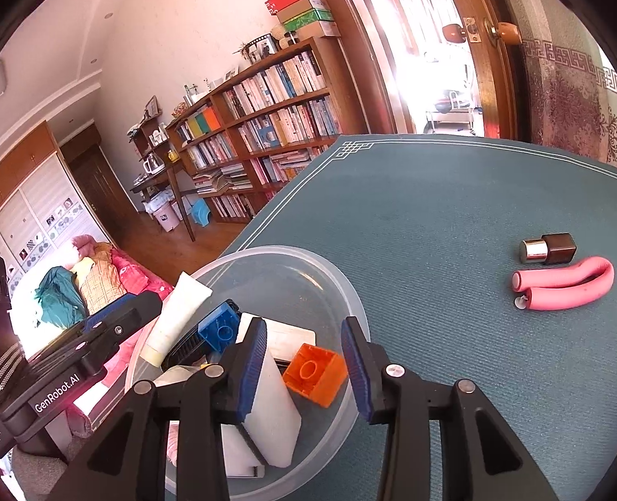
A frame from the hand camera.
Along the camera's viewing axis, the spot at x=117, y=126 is 238.8 centimeters out.
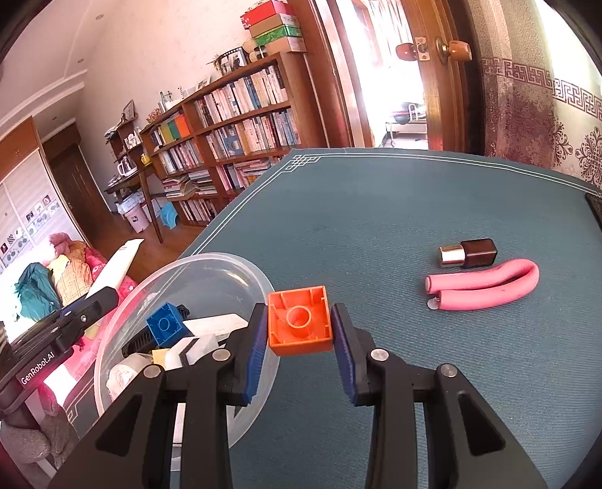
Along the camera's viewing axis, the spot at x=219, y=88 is 109.9 centimeters out.
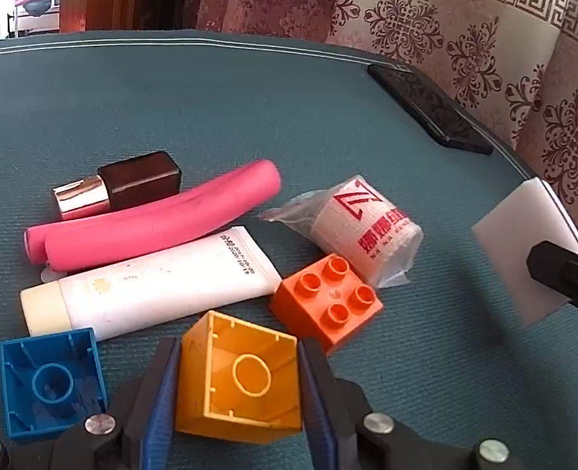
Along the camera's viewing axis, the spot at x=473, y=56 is 43.7 centimeters out.
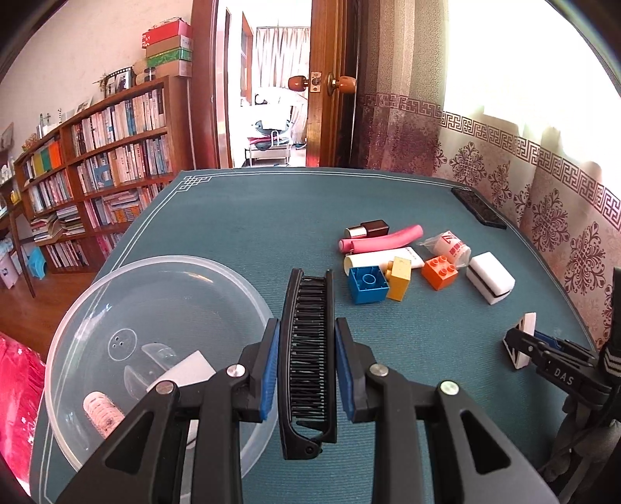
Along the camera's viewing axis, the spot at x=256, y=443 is 10.0 centimeters out.
